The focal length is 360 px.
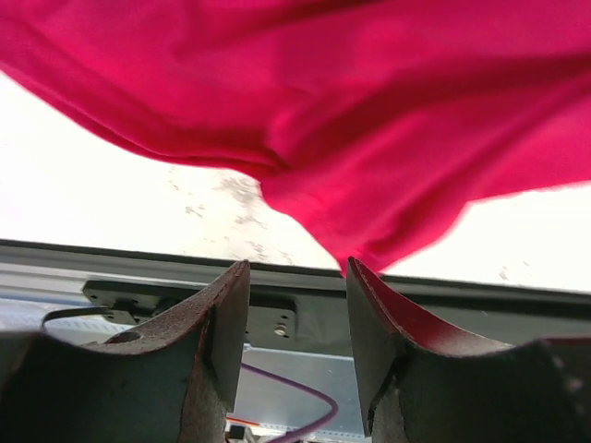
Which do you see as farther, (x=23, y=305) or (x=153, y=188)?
(x=23, y=305)

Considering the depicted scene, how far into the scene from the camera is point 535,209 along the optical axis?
8.42 inches

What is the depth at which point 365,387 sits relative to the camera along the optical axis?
10.8cm

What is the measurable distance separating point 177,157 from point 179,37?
5.6 centimetres

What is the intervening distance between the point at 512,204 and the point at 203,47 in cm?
18.7

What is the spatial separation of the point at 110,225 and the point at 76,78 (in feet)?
0.424

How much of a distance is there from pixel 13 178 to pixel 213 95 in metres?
0.171

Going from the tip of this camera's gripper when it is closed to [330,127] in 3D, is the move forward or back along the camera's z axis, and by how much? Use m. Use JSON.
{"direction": "forward", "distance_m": 0.022}

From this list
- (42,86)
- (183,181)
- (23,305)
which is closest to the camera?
(42,86)

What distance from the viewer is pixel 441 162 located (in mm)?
165

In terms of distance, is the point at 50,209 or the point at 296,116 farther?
the point at 50,209

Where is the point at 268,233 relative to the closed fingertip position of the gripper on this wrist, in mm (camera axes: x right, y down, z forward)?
(-21, -11, 108)

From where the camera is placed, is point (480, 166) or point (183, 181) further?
point (183, 181)

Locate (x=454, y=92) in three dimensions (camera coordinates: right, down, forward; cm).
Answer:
(6.5, -5.5, 15.2)

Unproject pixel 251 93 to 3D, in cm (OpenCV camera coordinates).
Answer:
(-2.3, -6.0, 16.7)

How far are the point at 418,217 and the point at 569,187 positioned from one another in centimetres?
8.9

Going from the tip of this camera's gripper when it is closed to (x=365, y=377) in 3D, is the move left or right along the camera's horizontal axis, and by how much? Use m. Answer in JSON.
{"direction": "right", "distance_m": 0.021}

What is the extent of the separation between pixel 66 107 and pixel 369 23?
0.485ft

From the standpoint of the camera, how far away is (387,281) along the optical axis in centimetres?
28.7

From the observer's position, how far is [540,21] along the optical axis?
0.130 meters

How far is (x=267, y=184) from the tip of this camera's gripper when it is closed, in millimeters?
58

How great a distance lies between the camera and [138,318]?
35.7 centimetres

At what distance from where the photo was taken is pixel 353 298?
5.21 inches

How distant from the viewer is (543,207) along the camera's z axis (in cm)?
21.1

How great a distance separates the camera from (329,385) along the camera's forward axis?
468 mm

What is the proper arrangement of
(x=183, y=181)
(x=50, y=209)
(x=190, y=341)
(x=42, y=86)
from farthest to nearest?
(x=50, y=209), (x=183, y=181), (x=42, y=86), (x=190, y=341)

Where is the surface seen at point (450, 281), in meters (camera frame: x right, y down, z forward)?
(0.115, 0.045, 0.278)
